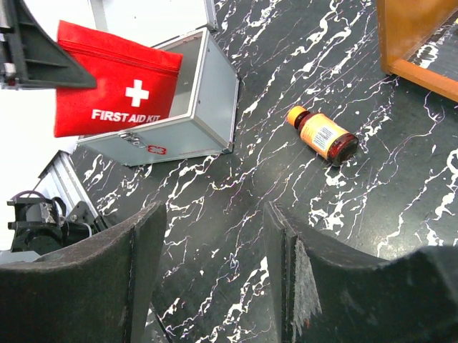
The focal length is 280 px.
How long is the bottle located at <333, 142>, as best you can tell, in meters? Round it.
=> 0.10
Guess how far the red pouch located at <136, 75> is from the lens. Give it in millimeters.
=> 378
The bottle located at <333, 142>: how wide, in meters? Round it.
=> 0.04
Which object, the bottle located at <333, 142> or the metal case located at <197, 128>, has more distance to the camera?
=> metal case
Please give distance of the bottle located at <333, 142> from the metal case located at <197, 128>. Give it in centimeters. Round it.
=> 18
